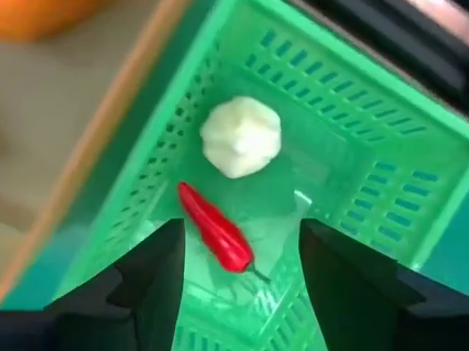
Report fingertip-to-red chilli range. (Unit: meters) Format: JSON

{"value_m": 0.063}

